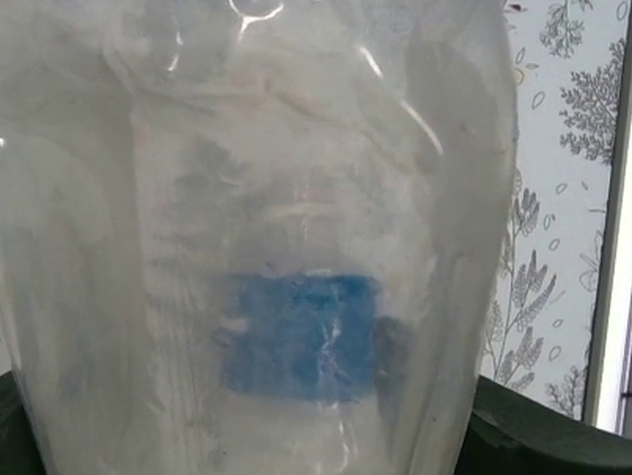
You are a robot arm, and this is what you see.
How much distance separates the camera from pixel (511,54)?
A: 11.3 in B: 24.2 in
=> A
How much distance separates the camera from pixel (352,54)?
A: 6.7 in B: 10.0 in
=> B
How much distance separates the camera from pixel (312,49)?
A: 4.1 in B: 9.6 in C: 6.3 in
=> B
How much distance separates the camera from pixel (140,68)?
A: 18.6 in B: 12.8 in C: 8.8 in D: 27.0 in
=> C
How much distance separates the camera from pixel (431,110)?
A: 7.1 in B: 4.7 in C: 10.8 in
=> C
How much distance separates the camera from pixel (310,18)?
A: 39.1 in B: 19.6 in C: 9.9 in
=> C
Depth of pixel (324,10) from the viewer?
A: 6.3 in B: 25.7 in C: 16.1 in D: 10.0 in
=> D
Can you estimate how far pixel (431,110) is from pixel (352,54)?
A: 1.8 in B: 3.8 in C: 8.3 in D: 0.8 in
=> A
